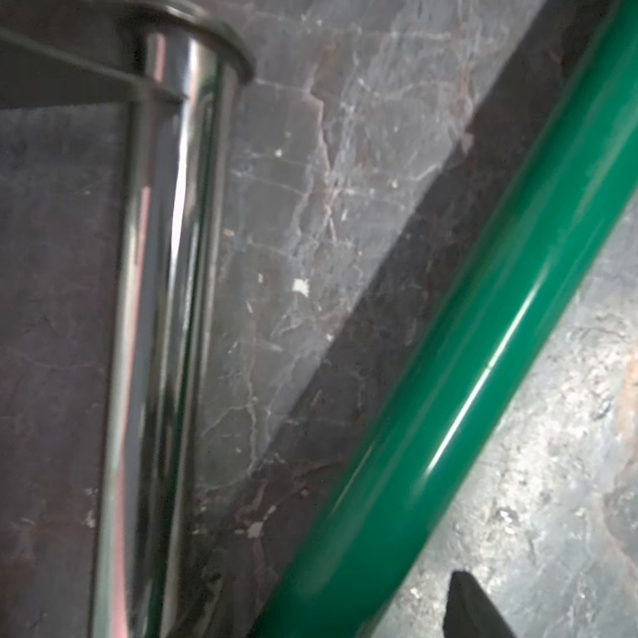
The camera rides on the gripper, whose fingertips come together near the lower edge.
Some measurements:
The lateral shift required before the jaws line up with the green hoe at <487, 330> is 3 cm right.
The depth of the green hoe at <487, 330> is 8 cm.
